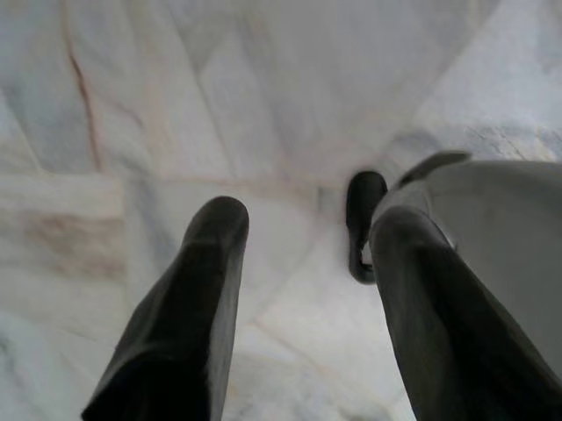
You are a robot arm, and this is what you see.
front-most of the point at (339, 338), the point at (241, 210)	The point at (241, 210)
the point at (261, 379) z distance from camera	69.2 cm
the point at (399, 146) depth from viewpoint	61.3 cm
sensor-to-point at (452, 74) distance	59.1 cm
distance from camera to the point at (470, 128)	60.7 cm
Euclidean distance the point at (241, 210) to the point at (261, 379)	67.6 cm
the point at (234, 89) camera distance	60.5 cm
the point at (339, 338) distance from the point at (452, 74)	50.9 cm
